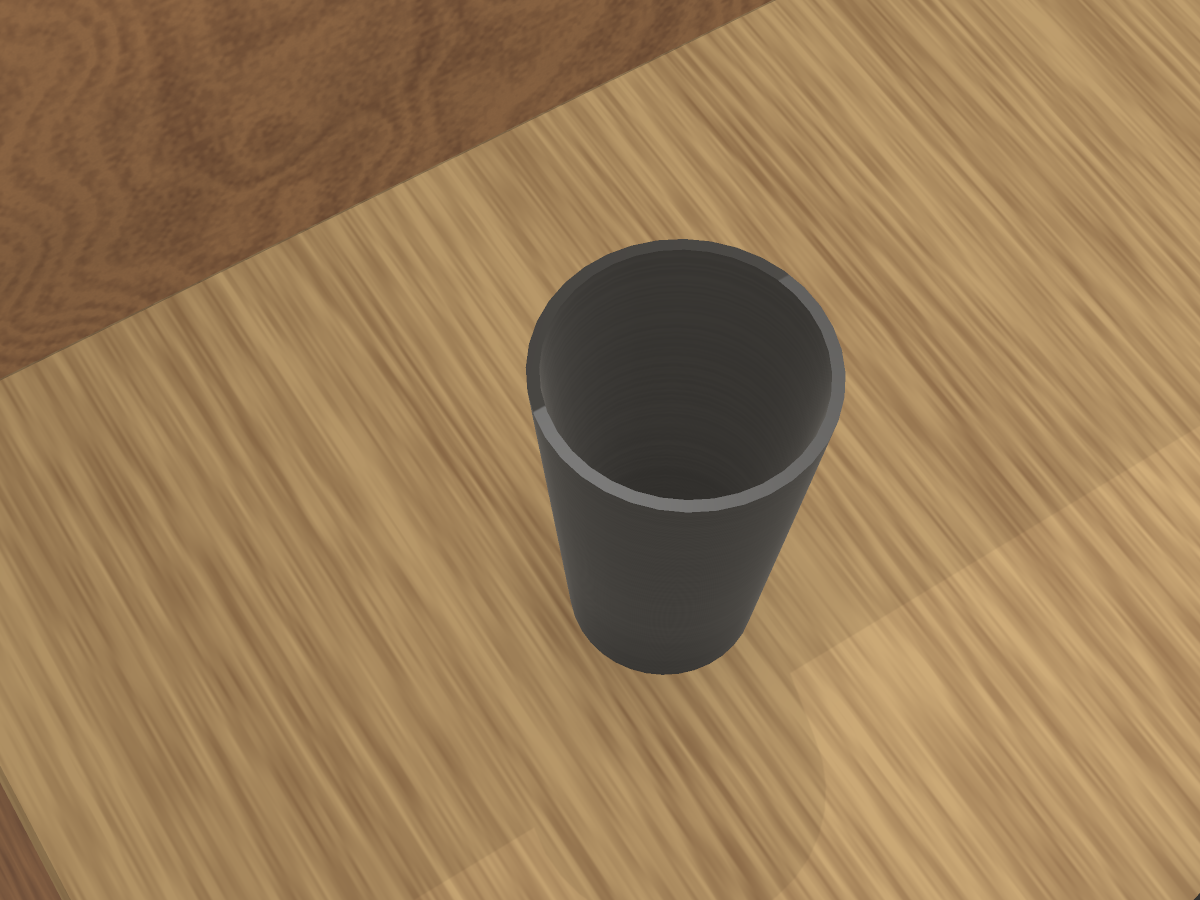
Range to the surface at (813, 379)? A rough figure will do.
0.47m
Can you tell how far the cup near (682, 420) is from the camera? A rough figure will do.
0.53m
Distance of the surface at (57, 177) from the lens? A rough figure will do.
0.59m
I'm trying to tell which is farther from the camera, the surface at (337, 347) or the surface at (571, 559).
The surface at (337, 347)
